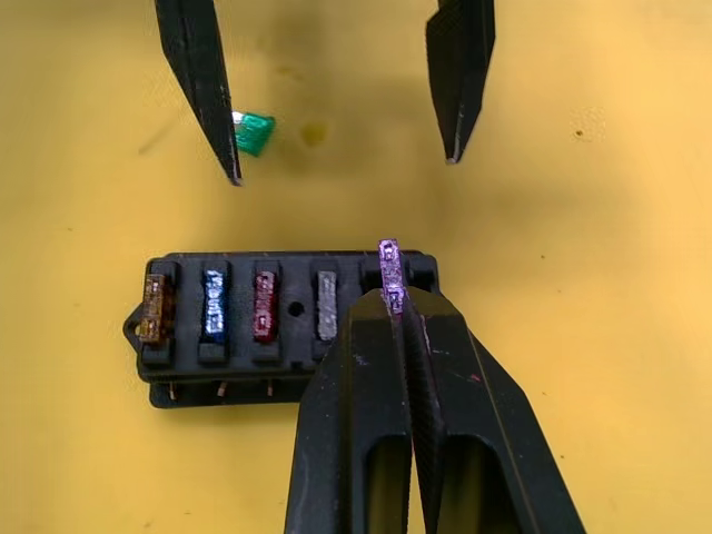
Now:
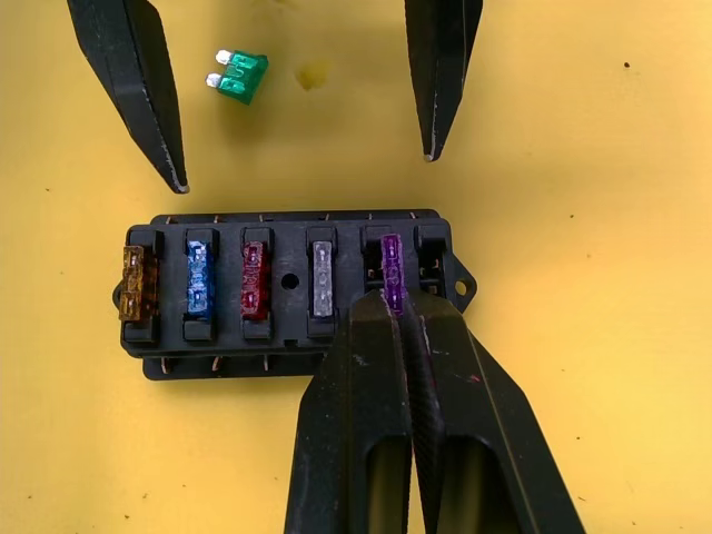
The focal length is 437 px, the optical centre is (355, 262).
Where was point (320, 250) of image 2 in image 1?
[325, 279]
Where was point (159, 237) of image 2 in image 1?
[177, 268]
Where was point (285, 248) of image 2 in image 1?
[291, 279]
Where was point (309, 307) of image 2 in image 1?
[315, 331]
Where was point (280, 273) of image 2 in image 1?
[287, 301]
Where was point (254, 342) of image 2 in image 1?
[262, 364]
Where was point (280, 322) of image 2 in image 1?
[287, 345]
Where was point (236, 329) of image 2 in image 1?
[246, 352]
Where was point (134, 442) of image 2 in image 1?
[137, 470]
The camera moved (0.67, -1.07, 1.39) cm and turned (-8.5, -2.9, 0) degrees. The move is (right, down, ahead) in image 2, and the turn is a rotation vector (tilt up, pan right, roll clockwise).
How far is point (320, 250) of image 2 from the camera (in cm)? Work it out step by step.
In image 1: (325, 279)
Lens distortion: small
Corrected for the turn = (325, 279) rotated by (8.5, 2.9, 0) degrees = (347, 214)
Disparity in y = 214 - 250 = -36 px
Pixels from centre = 214 - 262 = -48 px
Depth = (focal length * move down - pixels from centre * move ahead) / disparity = (437 * (-1.07) - (-48) * 1.39) / (-36) = (-467.59 - (-66.72)) / (-36) = -400.87 / (-36) = 11.1 cm
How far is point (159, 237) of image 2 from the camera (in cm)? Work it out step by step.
In image 1: (177, 268)
Lens distortion: small
Corrected for the turn = (177, 268) rotated by (8.5, 2.9, 0) degrees = (201, 203)
Disparity in x = 201 - 159 = 42 px
Pixels from centre = 201 - 355 = -154 px
Depth = (focal length * move right - pixels from centre * move ahead) / disparity = (437 * 0.67 - (-154) * 1.39) / 42 = (292.79 - (-214.06)) / 42 = 506.85 / 42 = 12.1 cm
